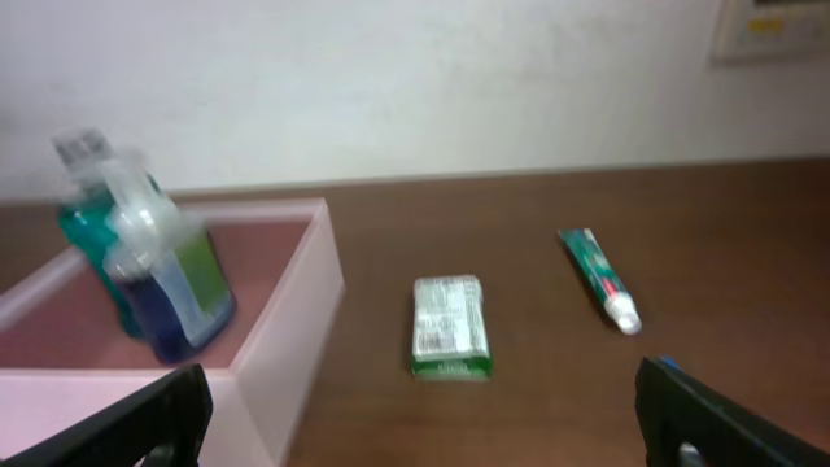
Query: To center the gripper on the teal toothpaste tube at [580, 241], go left or right? Tell me briefly.
Result: That's right.
Query: From this vantage point, how far off is the teal toothpaste tube (centimetres)? A rough figure will do. Tell me briefly.
Result: Looks like 42 cm.
Query: Along the direction of approach, how far does the green soap packet lie ahead of the tips (centimetres)? A rough figure will do. Tell me briefly.
Result: Estimated 16 cm.
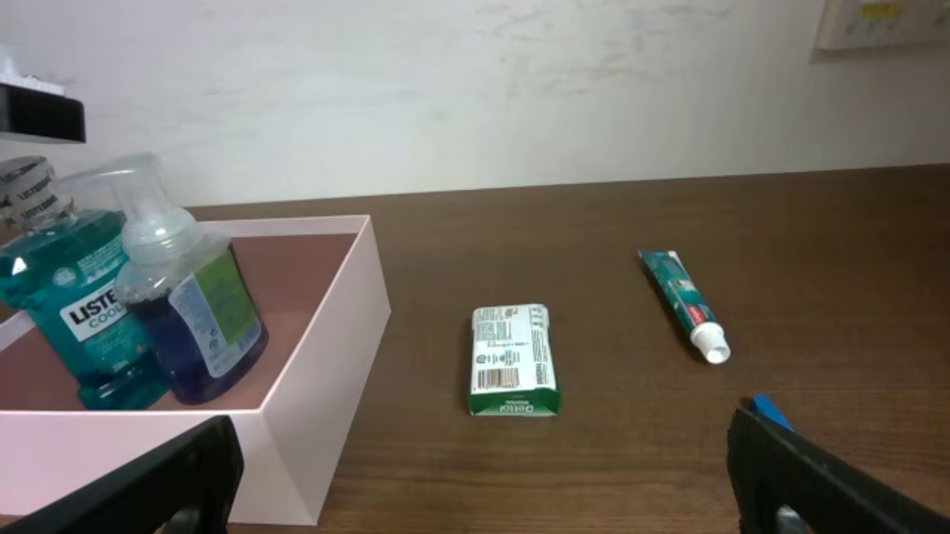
Query: To center the gripper on the teal toothpaste tube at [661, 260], go left or right? Tell me briefly.
Result: That's right.
Query: From this vantage point, how far off is the blue mouthwash bottle at [61, 261] (centimetres)? A rough figure will do. Tell me briefly.
Result: Looks like 29 cm.
Query: Along the direction of approach, how far does the teal toothpaste tube lie ahead of the tips (centimetres)? A rough figure will do. Tell me briefly.
Result: Estimated 31 cm.
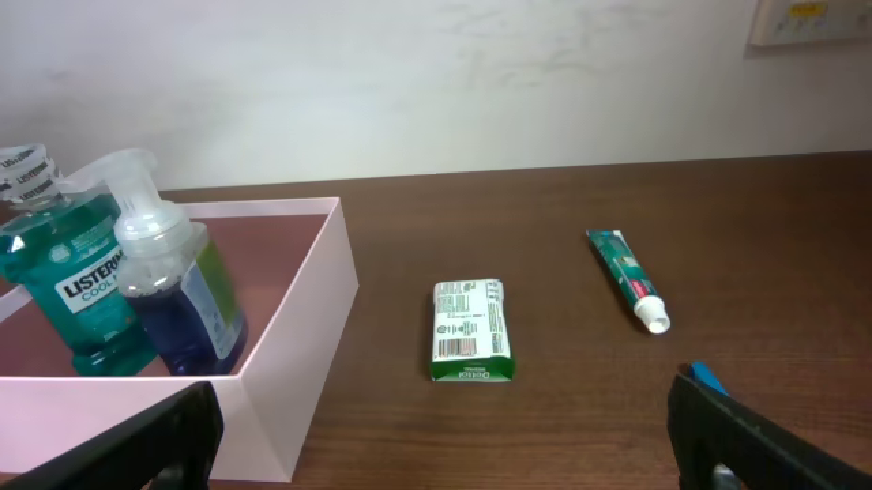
Query: To center the gripper on the teal toothpaste tube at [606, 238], go left or right? Tell me briefly.
Result: That's right.
Query: From this vantage point, how far off is the teal toothpaste tube (centimetres)? A rough figure will do. Tell me briefly.
Result: Looks like 42 cm.
Query: Along the direction of approach, how far does the green soap packet lie ahead of the tips (centimetres)? A rough figure will do. Tell me briefly.
Result: Estimated 16 cm.
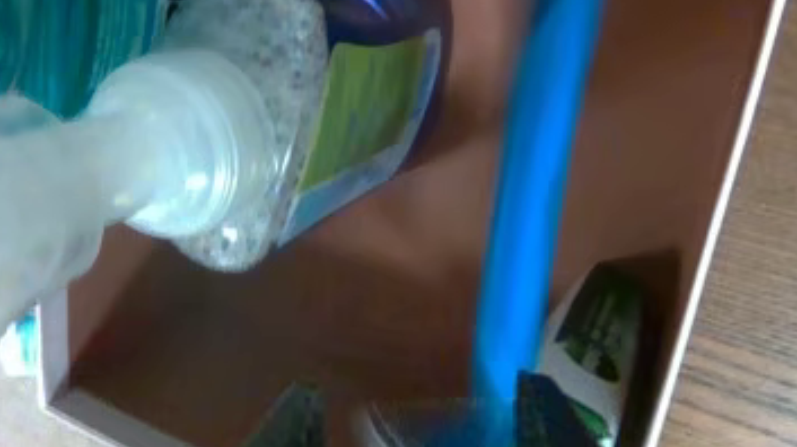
Query: To center the gripper on the bottle at [240, 132], go left or right? Tell me briefly.
Result: That's left.
Query: From this vantage point, how far off is the bottle at [240, 132] (centimetres)? A rough figure will do. Tell me briefly.
Result: Looks like 16 cm.
